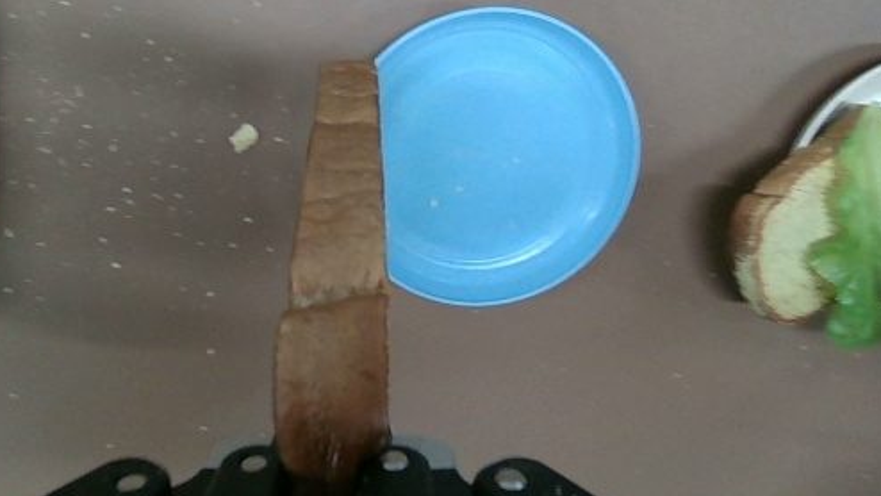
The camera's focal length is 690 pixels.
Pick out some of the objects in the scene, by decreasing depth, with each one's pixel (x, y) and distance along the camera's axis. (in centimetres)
- blue plate: [510, 141], 45.4 cm
- bread crumb: [245, 136], 44.4 cm

